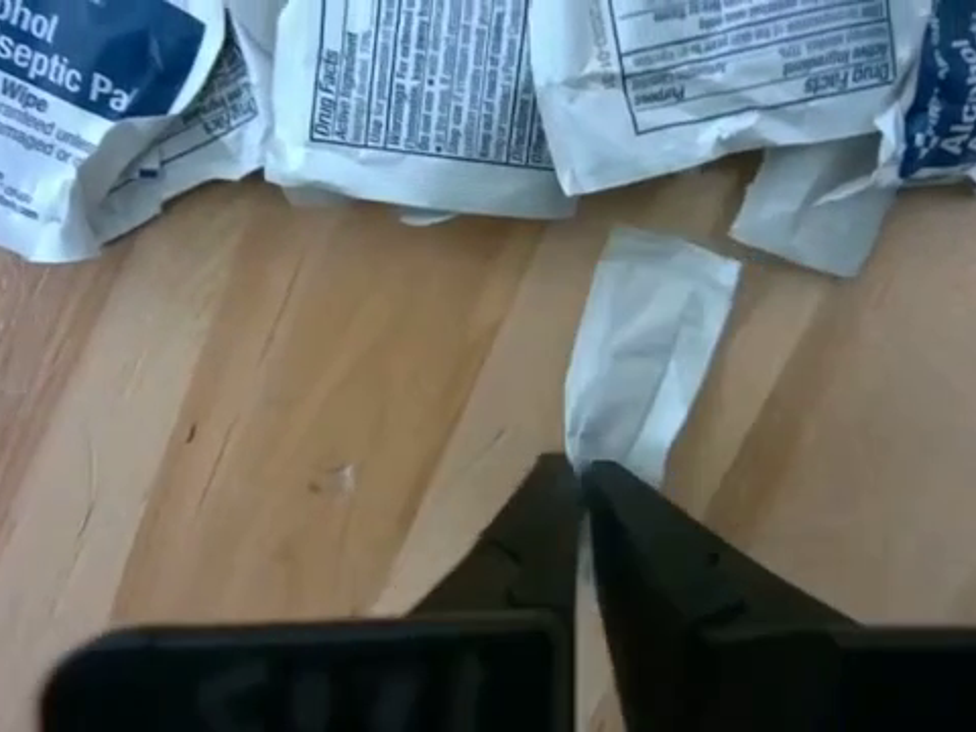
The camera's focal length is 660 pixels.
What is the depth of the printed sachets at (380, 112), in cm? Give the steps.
Physical span ~ 3.3 cm
Endpoints: (279, 112), (537, 112)
Span in pixels = 537 - 279 = 258 px
Depth = focal length * physical span / span in pixels = 660 * 3.3 / 258 = 8.4 cm
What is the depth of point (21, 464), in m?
0.11
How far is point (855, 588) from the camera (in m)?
0.11
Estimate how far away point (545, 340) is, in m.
0.10
